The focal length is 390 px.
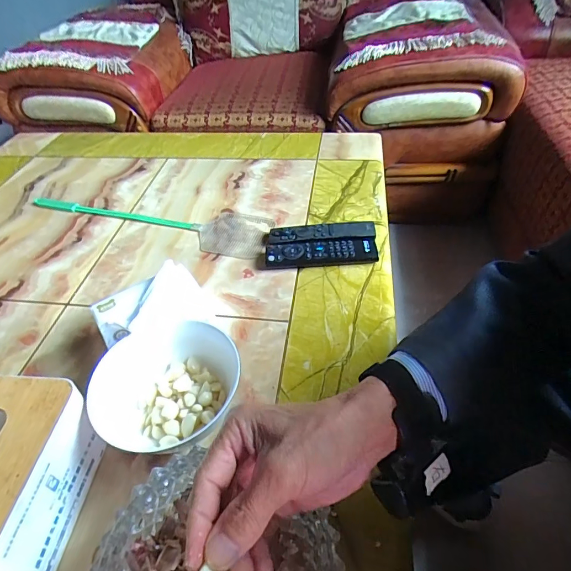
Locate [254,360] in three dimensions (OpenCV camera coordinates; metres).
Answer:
(-0.036, 0.089, 0.459)

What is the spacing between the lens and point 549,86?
117.9cm

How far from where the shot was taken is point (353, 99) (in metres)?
1.118

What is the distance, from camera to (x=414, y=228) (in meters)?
1.364

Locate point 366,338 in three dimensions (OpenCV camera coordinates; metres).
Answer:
(0.099, 0.065, 0.472)

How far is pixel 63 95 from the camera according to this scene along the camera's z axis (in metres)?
1.196

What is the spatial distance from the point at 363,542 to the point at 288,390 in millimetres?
157

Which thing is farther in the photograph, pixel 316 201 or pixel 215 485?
pixel 316 201

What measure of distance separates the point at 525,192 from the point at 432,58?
17.68 inches

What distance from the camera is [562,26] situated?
1418 millimetres

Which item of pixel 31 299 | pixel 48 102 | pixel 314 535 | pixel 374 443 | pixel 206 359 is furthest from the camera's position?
pixel 48 102

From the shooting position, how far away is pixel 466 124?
3.749 feet

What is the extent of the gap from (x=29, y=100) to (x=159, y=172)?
2.561 feet

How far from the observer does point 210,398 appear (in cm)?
38.1

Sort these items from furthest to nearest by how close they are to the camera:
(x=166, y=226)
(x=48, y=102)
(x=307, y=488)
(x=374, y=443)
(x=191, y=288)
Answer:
(x=48, y=102)
(x=166, y=226)
(x=191, y=288)
(x=374, y=443)
(x=307, y=488)

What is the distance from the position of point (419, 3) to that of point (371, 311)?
1.364 metres

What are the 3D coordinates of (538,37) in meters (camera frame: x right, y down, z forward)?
(0.917, -0.899, 1.402)

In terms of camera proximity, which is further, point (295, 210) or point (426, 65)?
point (426, 65)

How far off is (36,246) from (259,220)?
373mm

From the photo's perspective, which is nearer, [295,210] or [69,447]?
[69,447]

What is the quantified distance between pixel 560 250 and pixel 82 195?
778mm

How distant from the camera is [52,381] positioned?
0.346m

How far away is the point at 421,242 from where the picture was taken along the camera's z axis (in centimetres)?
137.2
